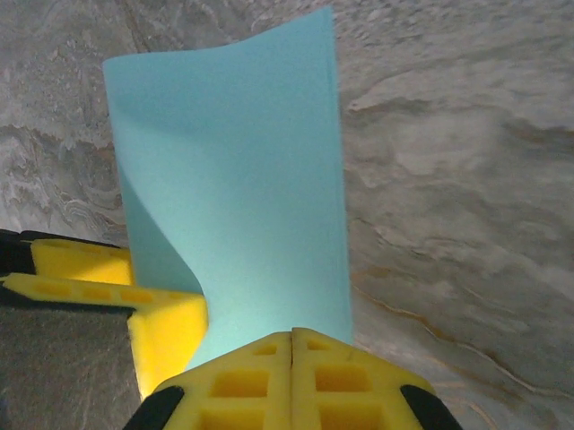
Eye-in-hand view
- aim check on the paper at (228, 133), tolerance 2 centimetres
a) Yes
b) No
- b
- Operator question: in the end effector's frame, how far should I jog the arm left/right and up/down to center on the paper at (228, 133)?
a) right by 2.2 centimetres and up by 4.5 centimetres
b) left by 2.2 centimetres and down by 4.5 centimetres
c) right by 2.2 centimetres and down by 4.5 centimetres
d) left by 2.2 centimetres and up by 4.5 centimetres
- d
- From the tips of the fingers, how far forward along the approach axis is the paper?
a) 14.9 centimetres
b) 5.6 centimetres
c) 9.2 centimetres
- b
